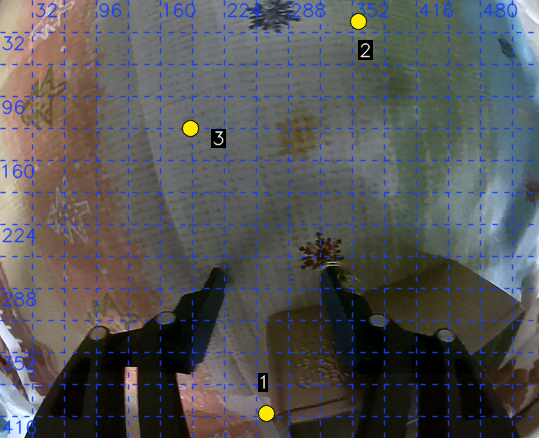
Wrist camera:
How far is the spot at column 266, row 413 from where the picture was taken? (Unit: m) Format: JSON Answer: {"estimate_m": 0.165}
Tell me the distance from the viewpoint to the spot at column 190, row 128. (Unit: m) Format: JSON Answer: {"estimate_m": 0.092}
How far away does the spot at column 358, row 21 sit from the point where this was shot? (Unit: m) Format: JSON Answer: {"estimate_m": 0.078}
